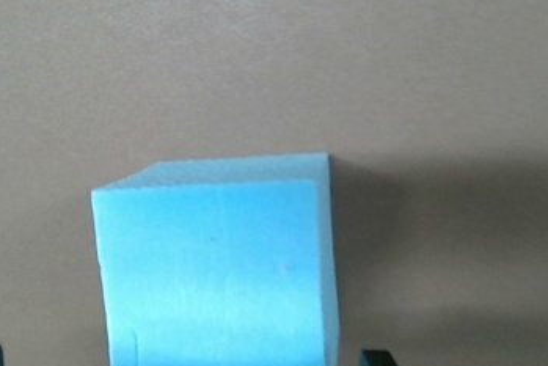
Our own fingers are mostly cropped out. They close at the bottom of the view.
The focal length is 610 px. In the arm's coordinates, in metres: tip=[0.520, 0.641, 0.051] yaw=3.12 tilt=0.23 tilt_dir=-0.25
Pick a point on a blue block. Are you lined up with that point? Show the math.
Blue block: at (217, 285)
Where the gripper would land: (186, 361)
Error right in the image: about 0.012 m
Error up in the image: about 0.025 m
Image right, in the arm's axes = (cos(yaw), sin(yaw)) = (cos(3.12), sin(3.12)) = (-1.000, 0.022)
Image up, in the arm's axes = (-sin(yaw), cos(yaw)) = (-0.022, -1.000)
Move = error right * image right + error up * image up = 0.012 * (-1.000, 0.022) + 0.025 * (-0.022, -1.000) = (-0.013, -0.025) m
Goal = tip + move = (0.520, 0.641) + (-0.013, -0.025) = (0.507, 0.616) m
Distance to move = sqrt((-0.013)^2 + (-0.025)^2) = 0.028 m
Lined up (within 0.02 m)? 0.028 >= 0.02, so no
